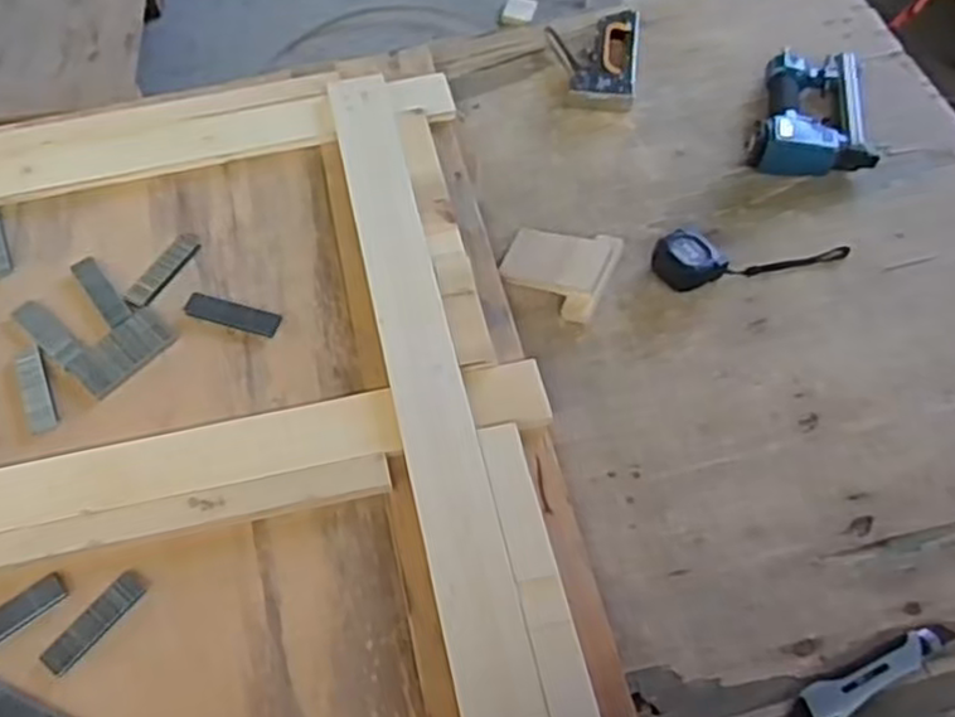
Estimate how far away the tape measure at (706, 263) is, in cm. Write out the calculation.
Edge pixels: (651, 254), (848, 254)
Actual size ≈ 21.9 cm
Apparent size = 848 - 651 = 197 px
Focal length ≈ 830 px
Depth = focal length × actual size / apparent size = 830 × 21.9 / 197 = 92.3 cm
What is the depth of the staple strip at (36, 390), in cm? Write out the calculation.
Edge pixels: (27, 348), (47, 433)
Actual size ≈ 9.2 cm
Apparent size = √((47 - 27)² + (433 - 348)²) = 87 px
Depth = focal length × actual size / apparent size = 830 × 9.2 / 87 = 87.8 cm
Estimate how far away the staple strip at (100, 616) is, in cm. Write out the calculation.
Edge pixels: (47, 669), (142, 575)
Actual size ≈ 12.3 cm
Apparent size = √((142 - 47)² + (669 - 575)²) = 134 px
Depth = focal length × actual size / apparent size = 830 × 12.3 / 134 = 76.2 cm
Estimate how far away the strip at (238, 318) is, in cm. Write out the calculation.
Edge pixels: (186, 302), (279, 328)
Actual size ≈ 10.6 cm
Apparent size = √((279 - 186)² + (328 - 302)²) = 97 px
Depth = focal length × actual size / apparent size = 830 × 10.6 / 97 = 90.7 cm
